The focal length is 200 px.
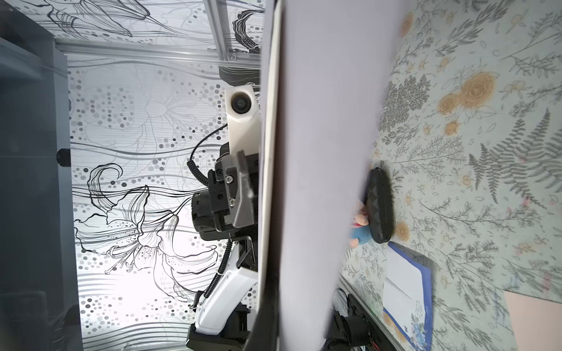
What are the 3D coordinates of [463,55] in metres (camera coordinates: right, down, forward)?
(0.283, -0.171, 0.299)

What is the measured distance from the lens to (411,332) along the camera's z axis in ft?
1.290

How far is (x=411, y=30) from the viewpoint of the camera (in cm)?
39.5

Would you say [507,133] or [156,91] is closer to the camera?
[507,133]

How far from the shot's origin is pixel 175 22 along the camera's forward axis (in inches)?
22.09

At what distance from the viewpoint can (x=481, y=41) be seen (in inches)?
10.88

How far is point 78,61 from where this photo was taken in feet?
2.193

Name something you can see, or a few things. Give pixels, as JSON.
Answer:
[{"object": "letter paper", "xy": [270, 152]}]

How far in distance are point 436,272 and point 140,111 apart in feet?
3.052

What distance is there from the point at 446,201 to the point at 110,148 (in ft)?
3.147

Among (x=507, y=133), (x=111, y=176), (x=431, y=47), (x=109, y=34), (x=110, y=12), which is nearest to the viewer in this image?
(x=507, y=133)

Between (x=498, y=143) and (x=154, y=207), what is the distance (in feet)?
2.944

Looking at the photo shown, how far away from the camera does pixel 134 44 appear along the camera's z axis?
66.0 cm

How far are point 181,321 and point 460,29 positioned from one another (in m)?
1.103

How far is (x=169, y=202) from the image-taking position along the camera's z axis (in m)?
0.736

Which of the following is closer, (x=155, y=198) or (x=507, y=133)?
(x=507, y=133)

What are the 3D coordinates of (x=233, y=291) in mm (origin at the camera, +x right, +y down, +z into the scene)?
(-76, 186, 337)

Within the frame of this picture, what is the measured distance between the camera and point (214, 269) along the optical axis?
77.7 centimetres
